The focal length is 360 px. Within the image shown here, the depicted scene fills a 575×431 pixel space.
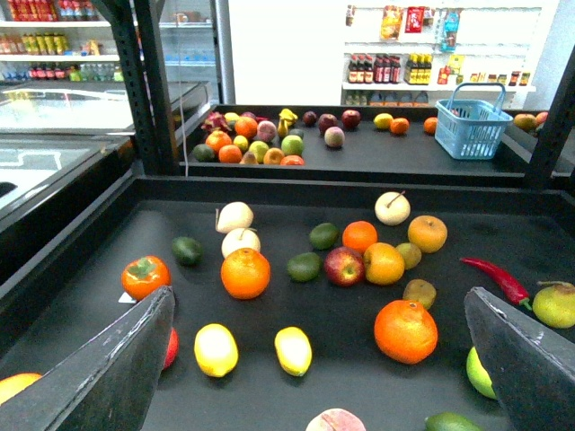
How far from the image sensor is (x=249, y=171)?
1123mm

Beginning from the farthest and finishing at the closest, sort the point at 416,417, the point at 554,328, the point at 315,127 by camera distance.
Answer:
the point at 315,127 > the point at 554,328 > the point at 416,417

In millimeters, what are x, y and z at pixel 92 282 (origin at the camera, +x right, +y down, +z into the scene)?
(-415, 133, 755)

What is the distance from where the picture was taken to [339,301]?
0.701 meters

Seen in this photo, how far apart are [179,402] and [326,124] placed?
1.289 meters

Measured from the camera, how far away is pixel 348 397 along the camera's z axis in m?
0.535

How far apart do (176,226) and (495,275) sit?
0.755 m

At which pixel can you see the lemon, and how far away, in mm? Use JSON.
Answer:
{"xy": [293, 349], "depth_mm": 562}

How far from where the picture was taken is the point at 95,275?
775 mm

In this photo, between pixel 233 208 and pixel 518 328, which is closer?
pixel 518 328

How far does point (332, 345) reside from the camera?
612 millimetres

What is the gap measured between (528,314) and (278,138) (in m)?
1.128

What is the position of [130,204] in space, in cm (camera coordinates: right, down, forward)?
(-44.0, -4.4, 100.1)

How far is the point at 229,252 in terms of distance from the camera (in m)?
0.759

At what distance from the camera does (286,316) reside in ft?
2.196

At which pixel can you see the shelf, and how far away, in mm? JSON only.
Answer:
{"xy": [99, 241], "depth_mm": 860}

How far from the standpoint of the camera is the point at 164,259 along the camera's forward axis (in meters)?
0.820

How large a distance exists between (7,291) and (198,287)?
1.076 feet
